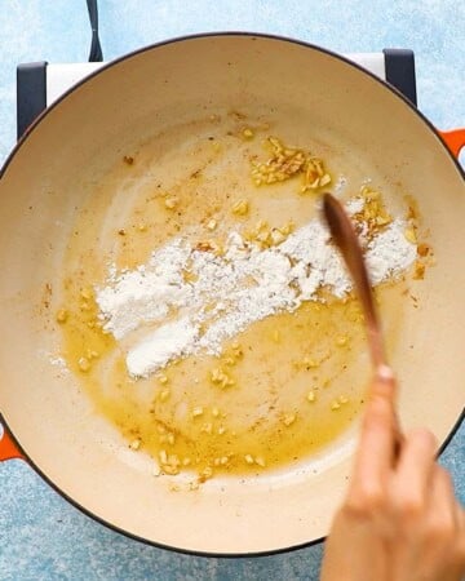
Next: the wooden spoon located at [358, 276] or the pile of flour located at [230, 291], which is closer to the camera?
the wooden spoon
Determine the physical width of the pile of flour located at [230, 291].
~0.060 m
What is the real-world size of the pile of flour located at [230, 291] at its longest?
~0.204 m
